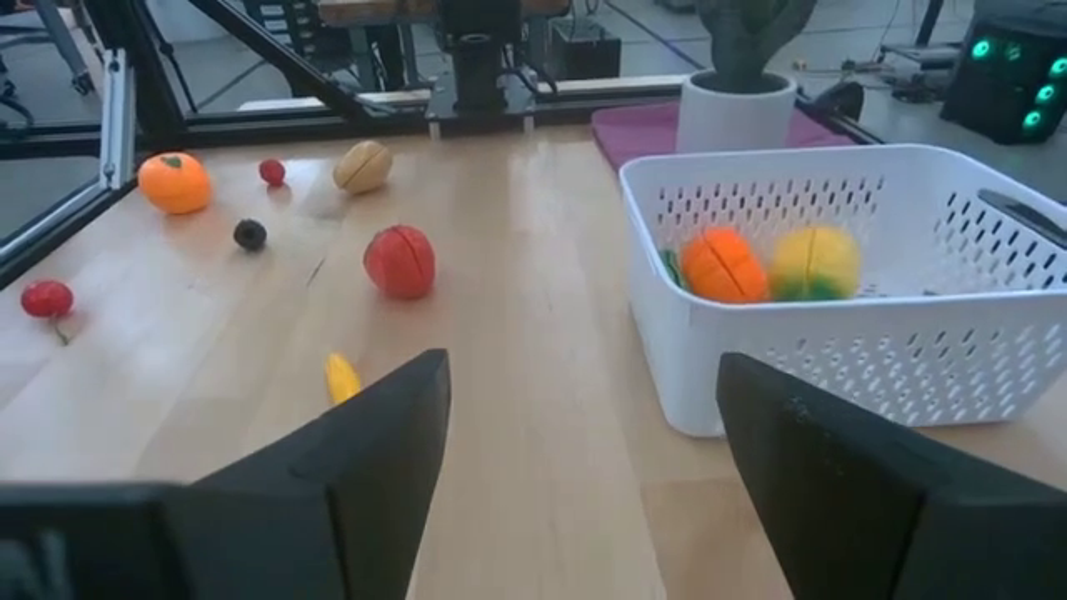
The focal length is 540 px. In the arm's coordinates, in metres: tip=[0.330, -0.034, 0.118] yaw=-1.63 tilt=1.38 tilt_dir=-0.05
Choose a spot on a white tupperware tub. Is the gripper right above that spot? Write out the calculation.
White tupperware tub: at (847, 354)
Where the gripper would land: below the image
Offset right in the image ≈ 0.110 m
Offset up in the image ≈ 0.084 m
Image right, in the arm's axes = (cos(yaw), sin(yaw)) = (cos(-1.63), sin(-1.63)) = (-0.059, -0.998)
Image up, in the arm's axes = (-sin(yaw), cos(yaw)) = (0.998, -0.059)
Move = offset right × image right + offset up × image up = 0.110 × (-0.059, -0.998) + 0.084 × (0.998, -0.059) = (0.077, -0.115) m
Target = tip + move = (0.330, -0.034) + (0.077, -0.115) = (0.407, -0.149) m
Length of the move = √(0.077² + (-0.115)²) = 0.138 m
Lined up (within 0.02 m)? 0.138 ≥ 0.02, so no
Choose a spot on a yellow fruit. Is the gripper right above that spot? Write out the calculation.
Yellow fruit: at (812, 262)
Where the gripper would land: below the image
Offset right in the image ≈ 0.142 m
Offset up in the image ≈ 0.182 m
Image right, in the arm's axes = (cos(yaw), sin(yaw)) = (cos(-1.63), sin(-1.63)) = (-0.059, -0.998)
Image up, in the arm's axes = (-sin(yaw), cos(yaw)) = (0.998, -0.059)
Move = offset right × image right + offset up × image up = 0.142 × (-0.059, -0.998) + 0.182 × (0.998, -0.059) = (0.173, -0.152) m
Target = tip + move = (0.330, -0.034) + (0.173, -0.152) = (0.503, -0.186) m
Length of the move = √(0.173² + (-0.152)²) = 0.230 m
Lined up (within 0.02 m)? 0.230 ≥ 0.02, so no
